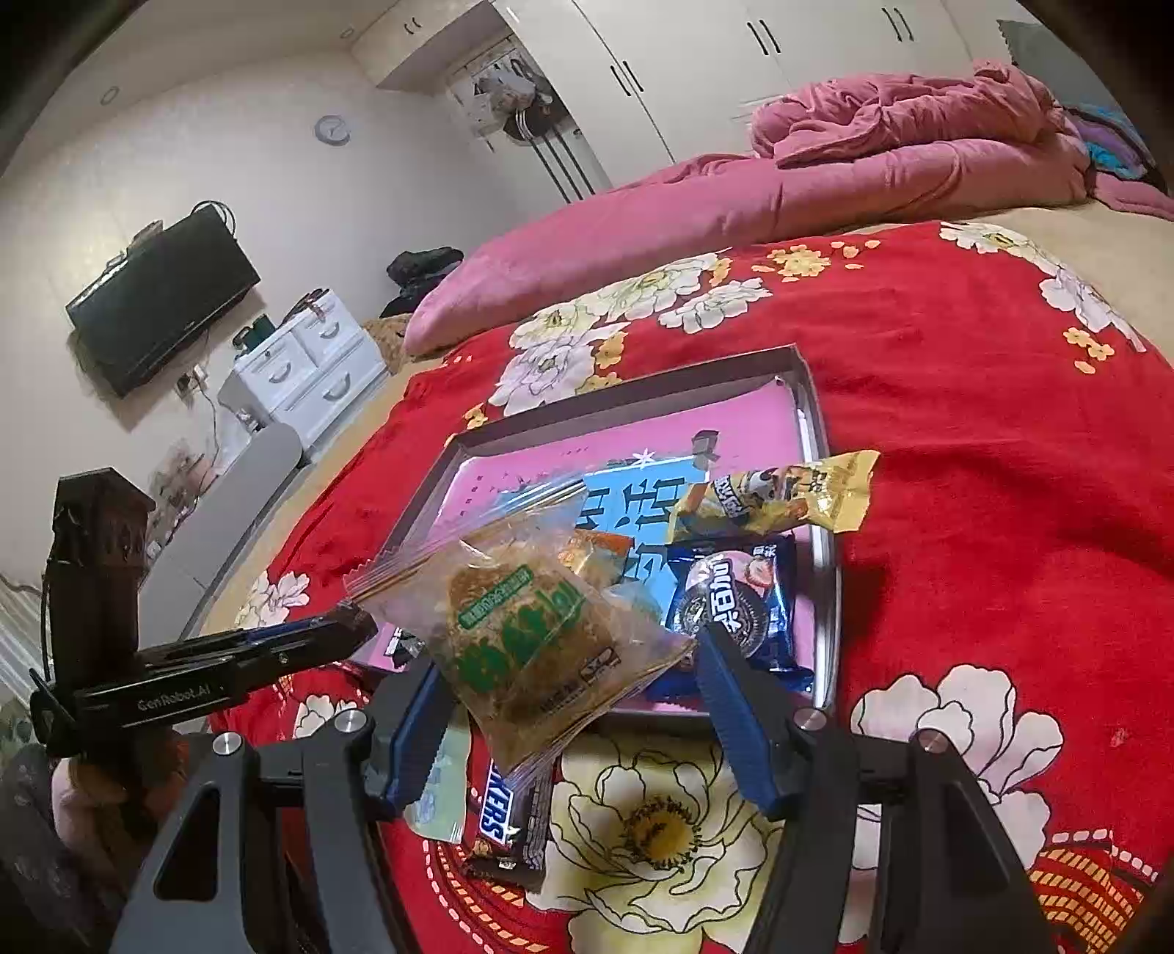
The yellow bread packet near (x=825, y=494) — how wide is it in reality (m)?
0.025 meters
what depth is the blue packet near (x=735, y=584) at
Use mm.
170 millimeters
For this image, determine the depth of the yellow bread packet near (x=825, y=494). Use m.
0.149 meters
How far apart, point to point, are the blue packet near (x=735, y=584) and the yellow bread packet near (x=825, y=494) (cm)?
5.0 centimeters
